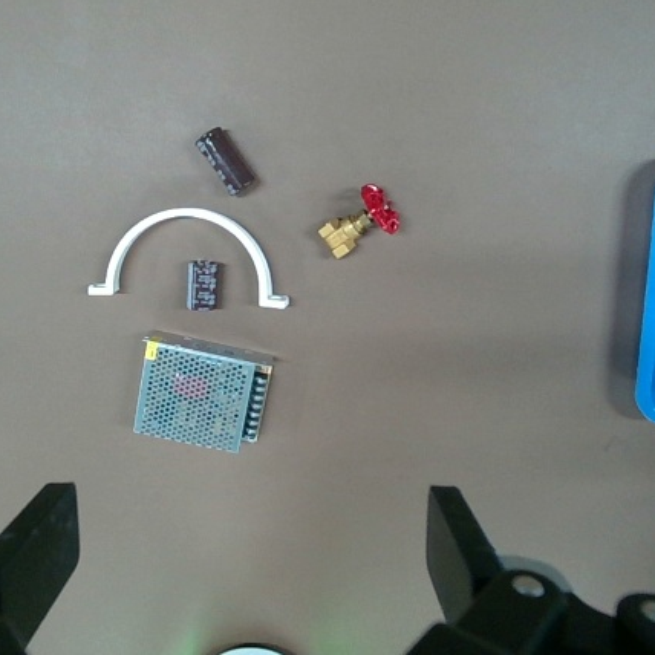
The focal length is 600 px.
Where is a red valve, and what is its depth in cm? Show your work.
Location: (384, 218)
Endpoints: (364, 185), (395, 231)
Size in the image = sqrt((395 - 364)**2 + (231 - 185)**2) = 55 px
Physical size ~ 5.1 cm
Distance = focal length * physical size / size in the image = 600 * 5.1 / 55 = 55.6 cm
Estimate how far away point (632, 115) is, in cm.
56.0
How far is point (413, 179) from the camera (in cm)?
57.9
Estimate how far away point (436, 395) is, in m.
0.618
